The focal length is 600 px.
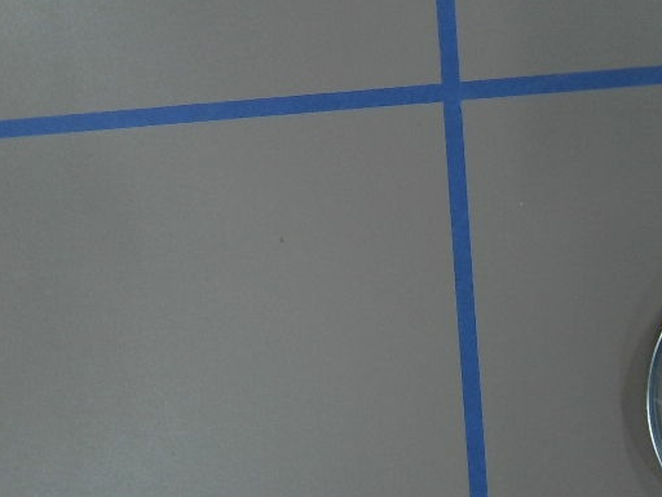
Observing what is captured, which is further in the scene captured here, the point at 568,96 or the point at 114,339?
the point at 114,339

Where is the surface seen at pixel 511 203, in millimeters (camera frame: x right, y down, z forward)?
(100, -25, 331)

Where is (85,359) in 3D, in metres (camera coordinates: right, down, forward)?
(-0.142, 0.064, 0.352)

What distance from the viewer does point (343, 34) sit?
33.2 centimetres

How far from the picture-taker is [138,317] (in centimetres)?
34.8

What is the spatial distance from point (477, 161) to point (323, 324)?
0.412ft

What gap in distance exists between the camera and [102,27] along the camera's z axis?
1.117 ft

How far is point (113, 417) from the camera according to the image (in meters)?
0.352

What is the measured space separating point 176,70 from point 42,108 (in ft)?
0.265

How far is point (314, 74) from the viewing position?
13.15 inches

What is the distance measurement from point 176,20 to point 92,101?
0.218 ft

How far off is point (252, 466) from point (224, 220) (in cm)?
14.3

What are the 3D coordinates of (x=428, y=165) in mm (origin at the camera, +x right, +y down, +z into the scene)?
(54, -46, 333)

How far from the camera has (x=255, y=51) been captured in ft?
1.101

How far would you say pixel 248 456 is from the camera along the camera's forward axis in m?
0.348

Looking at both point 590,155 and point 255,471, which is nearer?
point 590,155

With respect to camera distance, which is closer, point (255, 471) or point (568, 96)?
point (568, 96)

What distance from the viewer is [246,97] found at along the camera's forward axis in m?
0.337

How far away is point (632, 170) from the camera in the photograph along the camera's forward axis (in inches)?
12.82

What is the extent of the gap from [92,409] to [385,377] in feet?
0.564

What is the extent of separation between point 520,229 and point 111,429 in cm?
26.1
